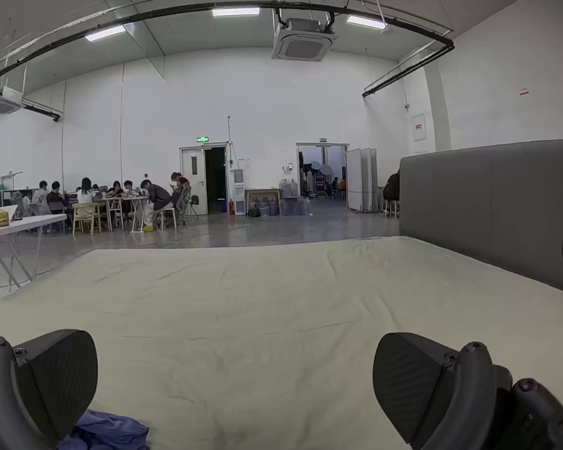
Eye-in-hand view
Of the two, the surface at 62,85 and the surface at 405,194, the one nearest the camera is the surface at 405,194.
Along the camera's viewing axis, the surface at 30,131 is 5.4 m out.
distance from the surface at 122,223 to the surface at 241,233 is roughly 2.8 m
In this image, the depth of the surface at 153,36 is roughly 5.0 m.
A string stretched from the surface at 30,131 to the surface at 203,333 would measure 10.9 m.
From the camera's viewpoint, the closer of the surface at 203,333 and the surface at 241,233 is the surface at 203,333.
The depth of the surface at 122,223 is 4.8 m.
